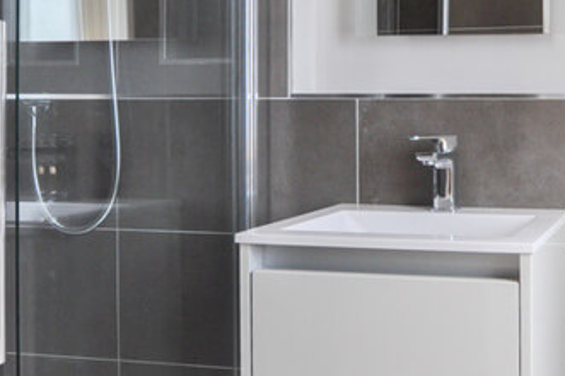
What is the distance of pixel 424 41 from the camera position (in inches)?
91.1

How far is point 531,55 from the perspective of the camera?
2.24 meters

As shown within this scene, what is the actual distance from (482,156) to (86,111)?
1.00m

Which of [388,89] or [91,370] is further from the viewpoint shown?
[388,89]

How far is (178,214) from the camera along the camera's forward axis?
6.31 feet

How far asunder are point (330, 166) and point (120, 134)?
2.52 ft

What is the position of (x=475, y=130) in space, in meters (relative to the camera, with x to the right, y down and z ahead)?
(0.42, -0.13, 2.25)

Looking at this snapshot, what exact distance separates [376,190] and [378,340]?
25.2 inches

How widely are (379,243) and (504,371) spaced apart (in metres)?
0.29

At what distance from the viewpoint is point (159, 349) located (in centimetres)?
183

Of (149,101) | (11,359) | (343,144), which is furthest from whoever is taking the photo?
(343,144)

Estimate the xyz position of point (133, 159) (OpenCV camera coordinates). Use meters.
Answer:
(-0.24, -0.05, 1.73)

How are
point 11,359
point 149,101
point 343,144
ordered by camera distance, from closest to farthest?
1. point 11,359
2. point 149,101
3. point 343,144

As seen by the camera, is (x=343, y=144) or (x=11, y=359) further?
(x=343, y=144)

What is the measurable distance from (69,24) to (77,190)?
0.79 ft

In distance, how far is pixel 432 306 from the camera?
1707mm

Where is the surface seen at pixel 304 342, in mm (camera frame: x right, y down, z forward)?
(39, 266, 1785)

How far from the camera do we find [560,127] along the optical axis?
219cm

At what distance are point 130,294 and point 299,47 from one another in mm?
857

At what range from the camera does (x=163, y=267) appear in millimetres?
1853

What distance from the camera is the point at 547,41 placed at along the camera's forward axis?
223 centimetres

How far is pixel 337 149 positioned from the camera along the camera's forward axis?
235cm
